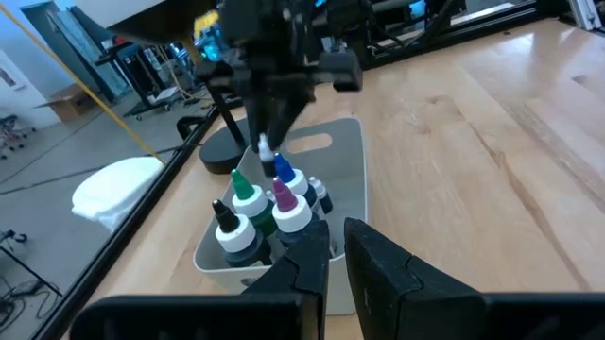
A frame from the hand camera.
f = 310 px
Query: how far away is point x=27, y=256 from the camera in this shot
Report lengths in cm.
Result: 230.8 cm or so.
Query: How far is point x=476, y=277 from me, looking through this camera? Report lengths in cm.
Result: I'd estimate 24.2 cm.
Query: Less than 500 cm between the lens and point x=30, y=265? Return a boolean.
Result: True
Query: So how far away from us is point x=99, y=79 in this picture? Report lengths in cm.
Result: Maybe 505.5 cm.
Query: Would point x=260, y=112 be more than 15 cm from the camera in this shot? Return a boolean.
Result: True
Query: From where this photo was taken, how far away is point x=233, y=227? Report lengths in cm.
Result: Maybe 22.7 cm.
